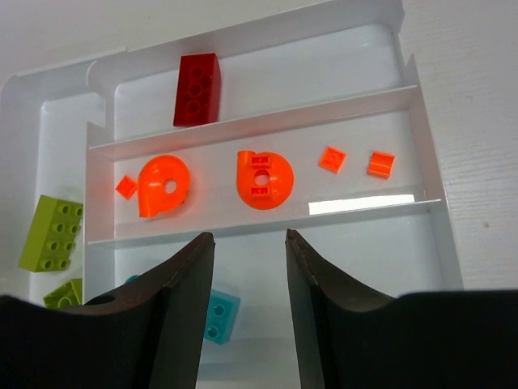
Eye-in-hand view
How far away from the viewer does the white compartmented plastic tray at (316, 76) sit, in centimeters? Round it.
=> about 27 centimeters
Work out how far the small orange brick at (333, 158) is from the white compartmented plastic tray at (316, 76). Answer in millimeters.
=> about 73 millimeters
